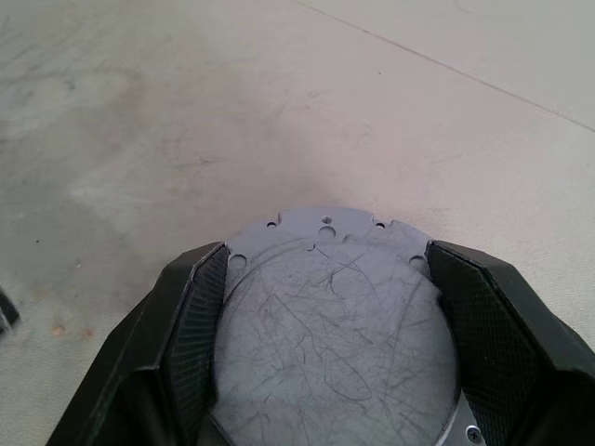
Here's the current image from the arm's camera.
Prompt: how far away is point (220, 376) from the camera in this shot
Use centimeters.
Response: Roughly 7.6 cm.

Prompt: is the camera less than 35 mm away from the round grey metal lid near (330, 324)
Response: No.

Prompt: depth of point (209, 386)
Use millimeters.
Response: Somewhere near 76 mm.

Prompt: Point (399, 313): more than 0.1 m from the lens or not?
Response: No.

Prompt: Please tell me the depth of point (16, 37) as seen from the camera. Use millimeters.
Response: Its depth is about 210 mm.

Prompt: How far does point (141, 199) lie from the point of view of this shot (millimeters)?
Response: About 144 mm.

